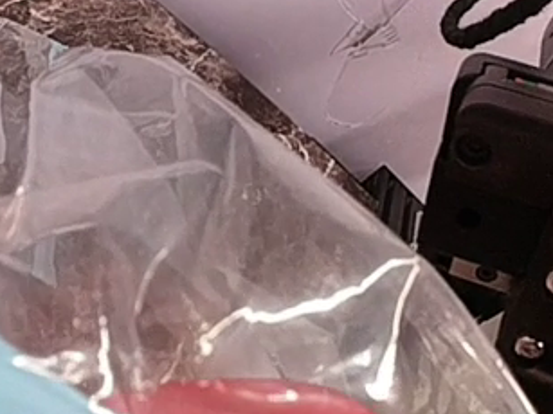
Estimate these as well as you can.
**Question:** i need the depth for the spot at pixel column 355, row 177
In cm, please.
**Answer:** It's 73 cm away.

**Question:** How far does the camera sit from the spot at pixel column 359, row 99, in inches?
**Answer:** 27 in.

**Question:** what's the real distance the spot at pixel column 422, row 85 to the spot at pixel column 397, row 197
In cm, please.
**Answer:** About 13 cm apart.

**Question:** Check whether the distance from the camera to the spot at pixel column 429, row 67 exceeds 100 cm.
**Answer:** no

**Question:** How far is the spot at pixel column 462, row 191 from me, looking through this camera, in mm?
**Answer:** 132 mm, roughly.

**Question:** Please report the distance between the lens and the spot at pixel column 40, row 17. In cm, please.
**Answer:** 46 cm, roughly.

